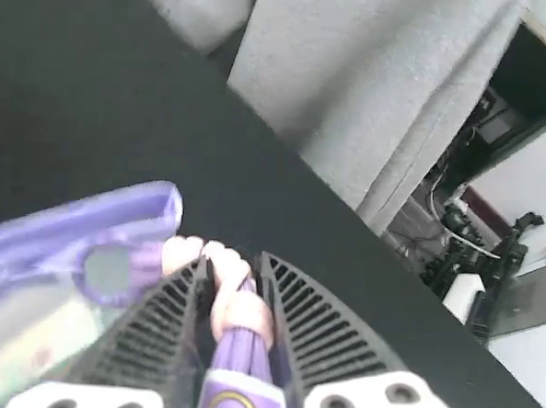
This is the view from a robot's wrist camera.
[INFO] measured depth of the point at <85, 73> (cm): 36.9
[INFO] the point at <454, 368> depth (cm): 37.6
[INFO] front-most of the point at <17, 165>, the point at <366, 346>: point at <366, 346>
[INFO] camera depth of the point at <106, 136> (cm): 35.1
